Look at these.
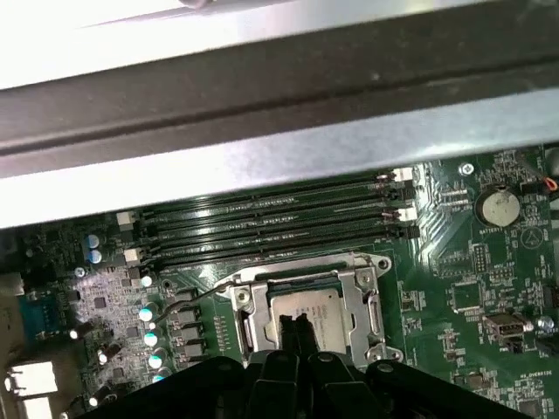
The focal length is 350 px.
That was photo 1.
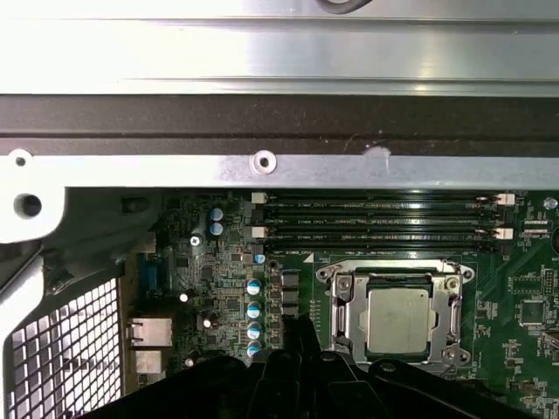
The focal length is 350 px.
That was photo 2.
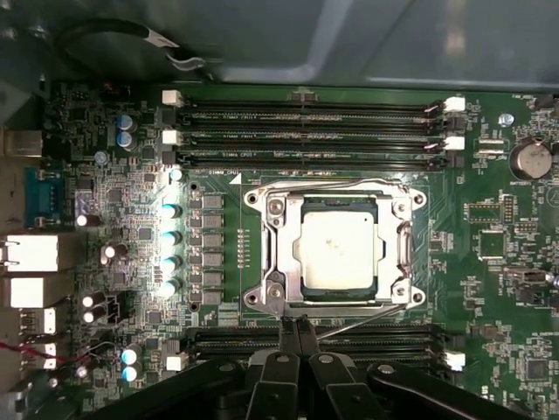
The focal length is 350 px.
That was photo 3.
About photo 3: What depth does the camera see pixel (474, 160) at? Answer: 20.2 centimeters.
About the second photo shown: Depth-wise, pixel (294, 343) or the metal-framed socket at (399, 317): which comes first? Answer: Pixel (294, 343).
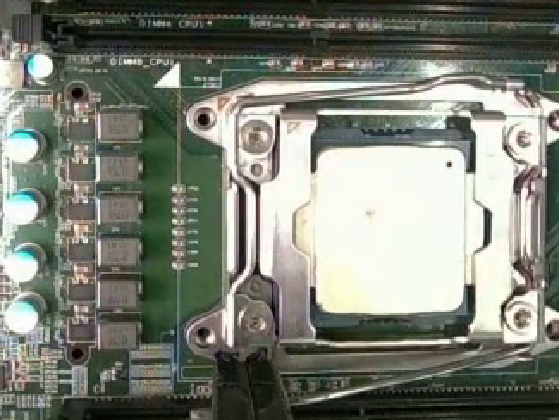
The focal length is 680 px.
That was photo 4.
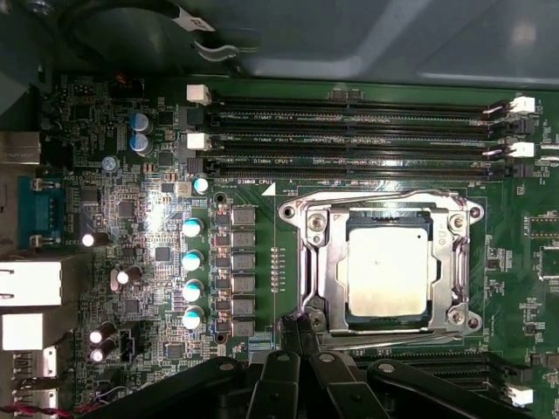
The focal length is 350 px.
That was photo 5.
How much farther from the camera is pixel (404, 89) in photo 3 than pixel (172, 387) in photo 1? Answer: 10.4 centimeters.
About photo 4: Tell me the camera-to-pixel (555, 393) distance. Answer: 19.6 centimeters.
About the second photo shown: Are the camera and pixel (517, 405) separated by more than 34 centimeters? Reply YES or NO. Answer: NO.
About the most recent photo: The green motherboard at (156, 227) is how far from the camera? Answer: 16.3 centimeters.
